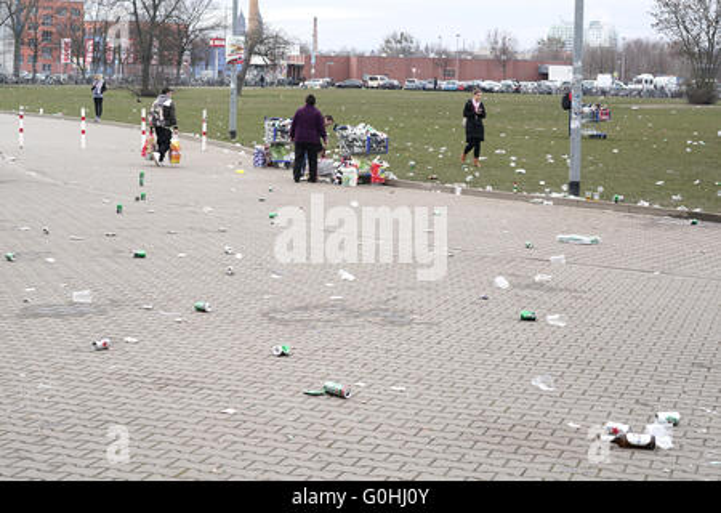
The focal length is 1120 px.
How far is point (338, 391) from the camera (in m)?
6.879
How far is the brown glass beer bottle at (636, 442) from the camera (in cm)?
597.3
